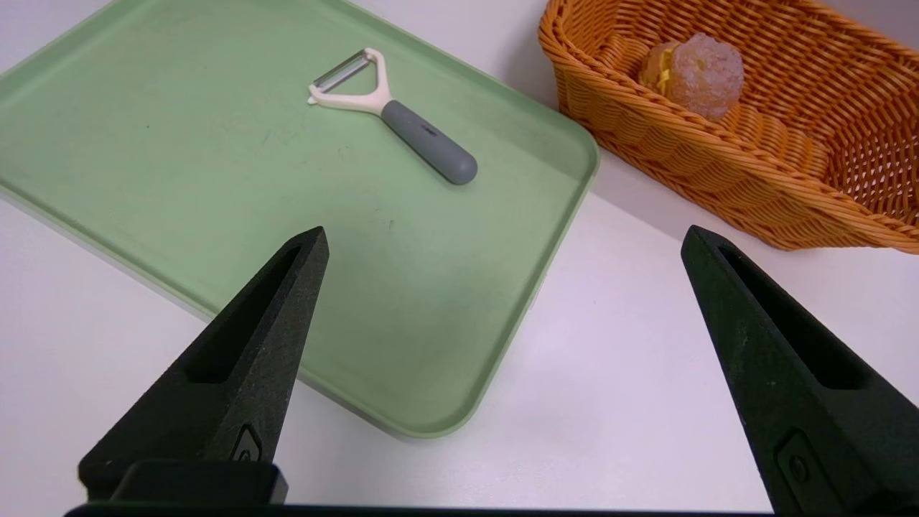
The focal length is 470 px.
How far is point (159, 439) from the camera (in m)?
0.061
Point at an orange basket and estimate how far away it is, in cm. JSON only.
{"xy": [718, 172], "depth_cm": 32.4}
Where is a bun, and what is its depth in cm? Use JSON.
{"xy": [700, 72], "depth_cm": 34.0}
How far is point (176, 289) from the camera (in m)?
0.281
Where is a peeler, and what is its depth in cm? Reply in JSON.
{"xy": [391, 108], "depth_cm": 34.1}
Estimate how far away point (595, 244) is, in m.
0.343
